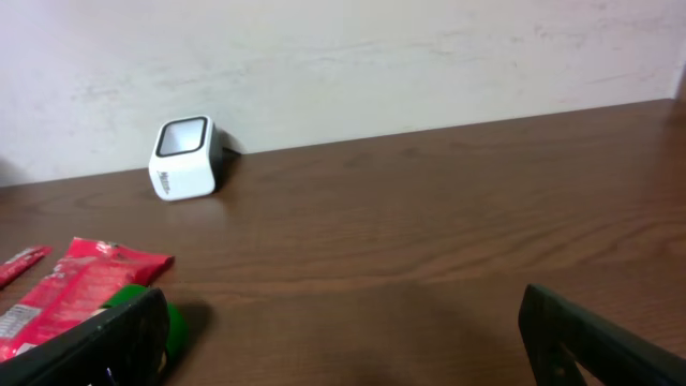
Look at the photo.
The side offset from the fingertips to the white cube scanner at (184, 167) works out to 22 cm to the left.
Relative to my fingers, the red pouch at (101, 266) is on my left.
Ignoring sideways offset, the red pouch at (101, 266) is ahead of the fingertips along the gripper's pointing direction by 21 cm.
The remaining forward travel before the fingers are even with the white cube scanner at (184, 167) is 38 cm.
